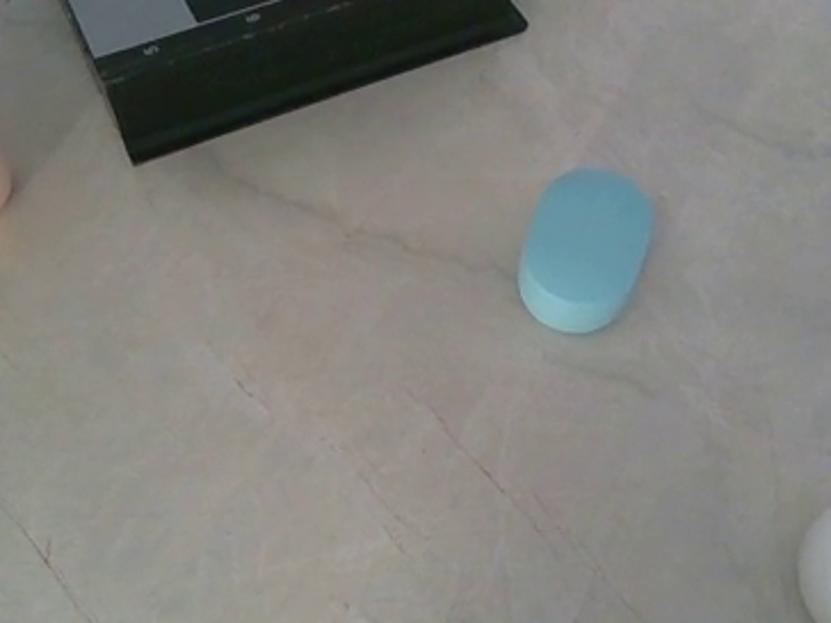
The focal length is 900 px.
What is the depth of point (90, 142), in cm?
35.7
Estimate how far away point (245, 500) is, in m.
0.281
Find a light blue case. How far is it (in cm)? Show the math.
Location: (592, 222)
Endpoints: (558, 330), (611, 172)
Apparent size = √((611 - 558)² + (330 - 172)²) = 167 px
True size ≈ 6.0 cm
Distance = focal length · true size / apparent size = 900 · 6.0 / 167 = 32.3 cm
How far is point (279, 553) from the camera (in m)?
0.273
